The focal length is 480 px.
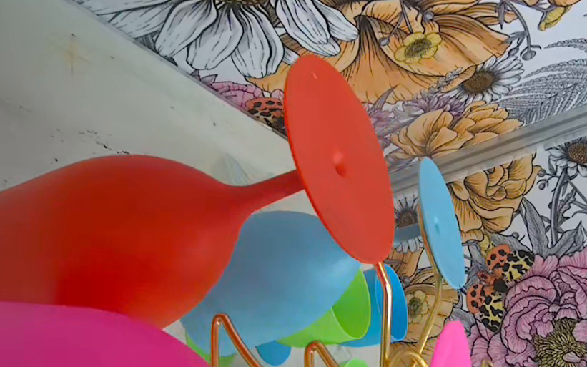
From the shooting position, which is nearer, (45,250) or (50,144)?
(45,250)

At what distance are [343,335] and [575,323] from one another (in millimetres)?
544

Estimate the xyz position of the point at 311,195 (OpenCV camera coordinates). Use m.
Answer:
(0.007, 0.004, 0.153)

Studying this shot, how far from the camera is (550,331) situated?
2.476 feet

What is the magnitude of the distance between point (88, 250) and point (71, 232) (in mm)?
10

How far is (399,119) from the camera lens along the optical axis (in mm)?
801

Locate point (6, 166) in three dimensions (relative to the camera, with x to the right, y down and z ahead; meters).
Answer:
(-0.204, -0.008, 0.433)

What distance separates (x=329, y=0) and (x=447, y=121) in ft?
1.123

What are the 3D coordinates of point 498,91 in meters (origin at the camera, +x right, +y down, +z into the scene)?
(0.332, -0.141, 0.742)

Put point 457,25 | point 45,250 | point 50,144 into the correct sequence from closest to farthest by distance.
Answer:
point 45,250 < point 50,144 < point 457,25

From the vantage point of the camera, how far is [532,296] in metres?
0.790

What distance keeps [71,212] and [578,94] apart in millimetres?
815

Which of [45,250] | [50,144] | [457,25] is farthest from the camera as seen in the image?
[457,25]

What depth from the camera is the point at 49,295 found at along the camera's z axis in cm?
20.4

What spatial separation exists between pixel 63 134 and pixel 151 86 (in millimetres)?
129

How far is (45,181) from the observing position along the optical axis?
0.232 metres

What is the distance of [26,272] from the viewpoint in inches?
8.26

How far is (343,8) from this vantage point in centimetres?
58.3

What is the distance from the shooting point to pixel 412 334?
0.911m

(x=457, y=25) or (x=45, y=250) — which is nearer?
(x=45, y=250)

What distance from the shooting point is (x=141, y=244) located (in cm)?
20.4

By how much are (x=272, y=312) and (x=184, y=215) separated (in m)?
0.107
